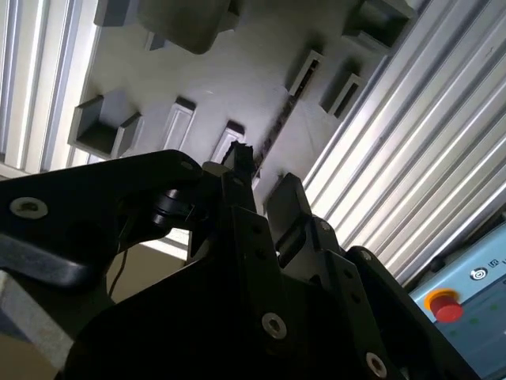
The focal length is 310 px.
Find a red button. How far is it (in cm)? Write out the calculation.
Position in the image: (447, 310)
Endpoints: (439, 296), (453, 322)
Apparent span = sqrt((453 - 439)^2 + (322 - 296)^2) = 30 px
Physical span: about 3.0 cm
Distance = focal length * physical span / apparent span = 310 * 3.0 / 30 = 31.0 cm
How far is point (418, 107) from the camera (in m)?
0.274
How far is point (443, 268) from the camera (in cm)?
33.5
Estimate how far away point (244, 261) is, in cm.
7.5
